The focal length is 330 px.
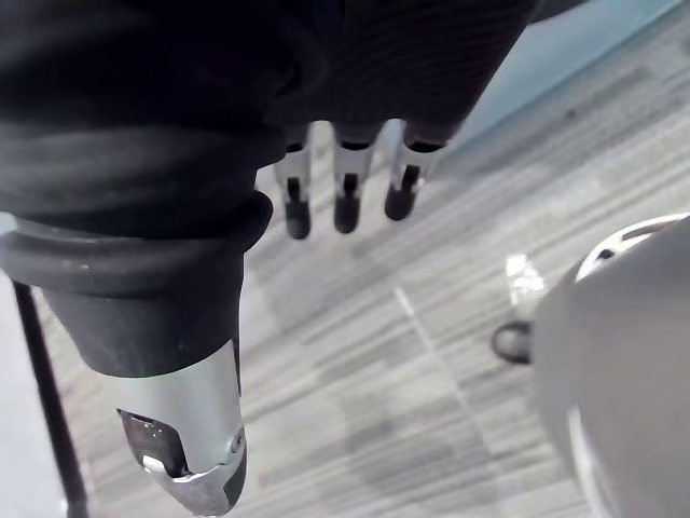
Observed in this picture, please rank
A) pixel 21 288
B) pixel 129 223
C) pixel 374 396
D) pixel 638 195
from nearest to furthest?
pixel 129 223 < pixel 638 195 < pixel 374 396 < pixel 21 288

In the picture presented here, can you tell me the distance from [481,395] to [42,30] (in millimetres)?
567

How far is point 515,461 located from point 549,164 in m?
0.433

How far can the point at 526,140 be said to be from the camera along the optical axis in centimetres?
49.6

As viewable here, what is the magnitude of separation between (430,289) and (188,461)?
504 millimetres

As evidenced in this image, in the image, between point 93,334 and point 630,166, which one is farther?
point 630,166

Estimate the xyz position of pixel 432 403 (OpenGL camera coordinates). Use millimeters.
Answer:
(157, -215, -524)

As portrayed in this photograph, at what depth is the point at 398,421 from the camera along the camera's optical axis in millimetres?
547

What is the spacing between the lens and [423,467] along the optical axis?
522 millimetres

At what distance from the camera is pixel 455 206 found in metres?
0.530

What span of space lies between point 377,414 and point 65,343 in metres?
0.962

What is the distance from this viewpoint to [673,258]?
0.153 m

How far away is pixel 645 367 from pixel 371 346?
1.474 feet

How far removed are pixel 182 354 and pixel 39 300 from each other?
1331mm

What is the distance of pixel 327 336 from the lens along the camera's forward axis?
0.622m

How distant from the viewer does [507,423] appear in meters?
0.475

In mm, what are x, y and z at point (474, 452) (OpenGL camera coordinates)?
(211, -276, -491)

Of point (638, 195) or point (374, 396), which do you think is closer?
point (638, 195)

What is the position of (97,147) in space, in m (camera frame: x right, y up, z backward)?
(-0.029, 0.015, -0.040)

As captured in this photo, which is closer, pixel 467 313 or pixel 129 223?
pixel 129 223

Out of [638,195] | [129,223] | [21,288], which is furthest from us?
[21,288]

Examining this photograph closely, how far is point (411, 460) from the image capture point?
0.532 meters

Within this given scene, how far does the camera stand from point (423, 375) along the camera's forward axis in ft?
1.756
